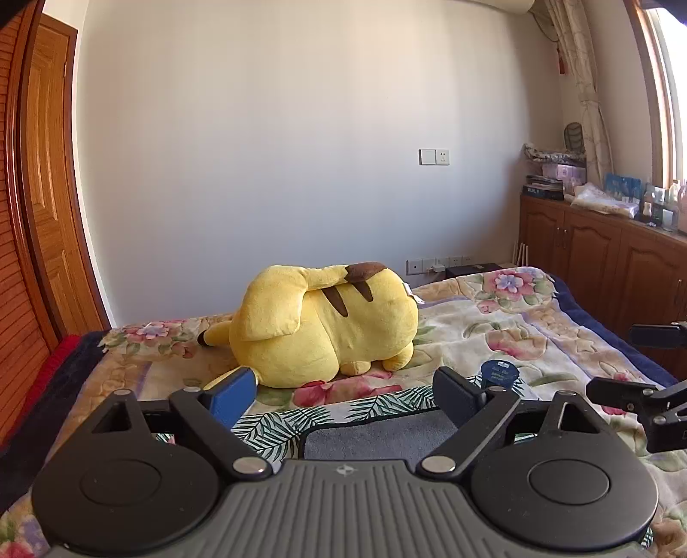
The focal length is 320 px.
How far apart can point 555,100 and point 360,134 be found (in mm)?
1316

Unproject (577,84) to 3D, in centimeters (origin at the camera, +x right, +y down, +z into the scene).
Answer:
(123.7, -114.2, 107.2)

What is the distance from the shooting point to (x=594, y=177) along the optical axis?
1218mm

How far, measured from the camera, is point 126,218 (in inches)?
51.69

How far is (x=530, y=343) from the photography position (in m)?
0.662

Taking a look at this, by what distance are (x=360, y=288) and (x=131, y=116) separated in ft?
4.868

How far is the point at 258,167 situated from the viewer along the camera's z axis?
4.467 ft

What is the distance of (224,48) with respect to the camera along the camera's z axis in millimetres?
1085

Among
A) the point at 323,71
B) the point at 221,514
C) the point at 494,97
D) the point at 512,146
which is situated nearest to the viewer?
the point at 221,514

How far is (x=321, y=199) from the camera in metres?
1.473

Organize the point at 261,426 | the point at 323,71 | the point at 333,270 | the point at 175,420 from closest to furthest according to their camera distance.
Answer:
the point at 175,420, the point at 261,426, the point at 333,270, the point at 323,71

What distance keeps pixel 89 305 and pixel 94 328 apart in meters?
0.122

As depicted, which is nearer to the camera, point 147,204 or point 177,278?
point 147,204

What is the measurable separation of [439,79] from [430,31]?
0.962ft

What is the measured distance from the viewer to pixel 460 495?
0.162 feet

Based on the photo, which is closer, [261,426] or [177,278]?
[261,426]

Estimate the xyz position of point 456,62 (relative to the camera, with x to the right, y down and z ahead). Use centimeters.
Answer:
(57.6, -123.9, 126.9)

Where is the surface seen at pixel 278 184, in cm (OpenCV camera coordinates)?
(-32.0, -53.0, 141.0)

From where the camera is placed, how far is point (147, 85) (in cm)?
107.0

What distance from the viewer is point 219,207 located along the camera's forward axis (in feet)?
4.593

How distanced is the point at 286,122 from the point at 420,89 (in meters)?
0.687

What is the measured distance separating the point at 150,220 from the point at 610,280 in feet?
7.162
